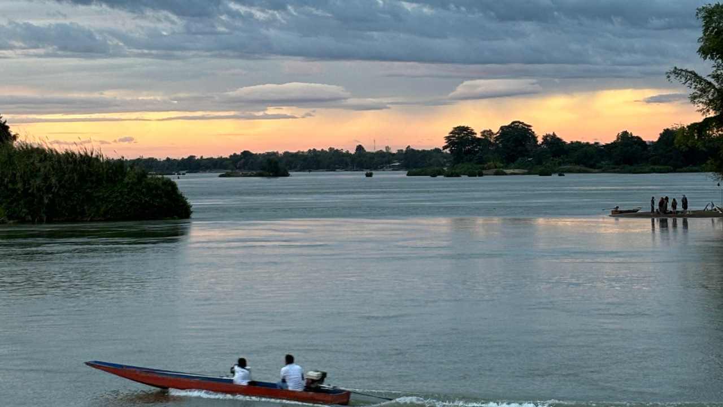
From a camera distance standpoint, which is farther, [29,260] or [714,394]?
[29,260]

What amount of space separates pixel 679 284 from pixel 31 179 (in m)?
56.9

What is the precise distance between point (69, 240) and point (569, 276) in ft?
114

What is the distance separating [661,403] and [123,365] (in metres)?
12.0

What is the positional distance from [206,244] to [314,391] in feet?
126

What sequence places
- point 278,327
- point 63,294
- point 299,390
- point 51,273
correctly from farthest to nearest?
point 51,273, point 63,294, point 278,327, point 299,390

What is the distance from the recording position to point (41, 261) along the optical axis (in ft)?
163

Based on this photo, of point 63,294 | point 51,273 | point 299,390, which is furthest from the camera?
point 51,273

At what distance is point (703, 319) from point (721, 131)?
47.1 m

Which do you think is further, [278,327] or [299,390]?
[278,327]

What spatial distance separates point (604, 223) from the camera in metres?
73.1

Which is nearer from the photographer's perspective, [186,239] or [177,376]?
[177,376]

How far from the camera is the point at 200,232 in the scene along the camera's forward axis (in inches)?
2753

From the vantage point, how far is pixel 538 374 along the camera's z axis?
2386 centimetres

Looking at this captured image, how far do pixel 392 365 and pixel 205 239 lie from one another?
3939cm

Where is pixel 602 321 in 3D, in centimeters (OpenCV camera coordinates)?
(737, 361, 3034)

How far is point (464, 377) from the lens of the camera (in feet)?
77.8

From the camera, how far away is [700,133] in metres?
72.3

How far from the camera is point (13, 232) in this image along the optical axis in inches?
2776

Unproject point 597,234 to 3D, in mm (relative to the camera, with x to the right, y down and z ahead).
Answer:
(14860, 1971, 62312)

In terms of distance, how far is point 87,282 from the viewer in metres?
41.1

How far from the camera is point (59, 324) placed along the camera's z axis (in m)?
31.0

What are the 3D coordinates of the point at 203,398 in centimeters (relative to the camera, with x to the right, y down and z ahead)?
(-355, 437, 2220)
